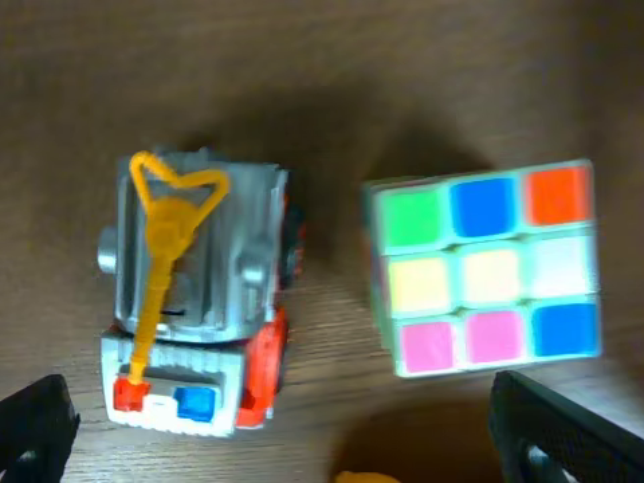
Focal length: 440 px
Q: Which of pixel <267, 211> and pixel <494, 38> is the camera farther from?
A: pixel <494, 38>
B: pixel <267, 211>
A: A: pixel <494, 38>
